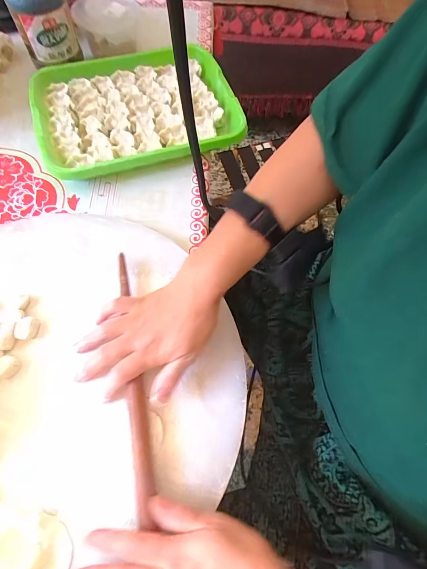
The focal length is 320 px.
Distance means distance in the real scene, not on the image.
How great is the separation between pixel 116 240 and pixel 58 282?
3.54 inches

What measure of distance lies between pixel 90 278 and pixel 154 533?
0.926 ft

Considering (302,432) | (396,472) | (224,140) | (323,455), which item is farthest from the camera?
(224,140)

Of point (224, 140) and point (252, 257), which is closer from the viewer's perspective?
point (252, 257)

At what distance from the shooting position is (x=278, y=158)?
320 millimetres

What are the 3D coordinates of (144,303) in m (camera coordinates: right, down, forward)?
(-0.076, 0.021, 0.358)

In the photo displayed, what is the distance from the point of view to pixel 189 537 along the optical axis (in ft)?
0.915

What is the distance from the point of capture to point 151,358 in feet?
1.106

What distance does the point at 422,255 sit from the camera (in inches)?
8.22

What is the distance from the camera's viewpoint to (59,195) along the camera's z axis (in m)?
0.484

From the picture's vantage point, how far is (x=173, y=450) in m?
0.340

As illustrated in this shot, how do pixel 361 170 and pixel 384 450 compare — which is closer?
pixel 361 170

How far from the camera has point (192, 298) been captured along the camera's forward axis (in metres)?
0.330

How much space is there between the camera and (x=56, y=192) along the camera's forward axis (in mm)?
485

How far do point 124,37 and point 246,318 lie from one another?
581 millimetres

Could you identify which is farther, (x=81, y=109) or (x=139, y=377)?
(x=81, y=109)

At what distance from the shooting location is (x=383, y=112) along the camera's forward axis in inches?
9.32

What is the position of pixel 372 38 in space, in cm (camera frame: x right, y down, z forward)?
(59.1, -91.2, 120.0)

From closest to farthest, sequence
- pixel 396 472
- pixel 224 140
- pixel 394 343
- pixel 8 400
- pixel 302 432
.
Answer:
pixel 394 343
pixel 396 472
pixel 8 400
pixel 302 432
pixel 224 140

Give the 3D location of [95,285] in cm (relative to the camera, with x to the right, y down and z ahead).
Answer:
(-15.0, 0.2, 41.2)

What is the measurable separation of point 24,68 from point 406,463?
33.47 inches

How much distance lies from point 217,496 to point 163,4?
96.1 centimetres

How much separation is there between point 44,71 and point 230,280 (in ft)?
1.702
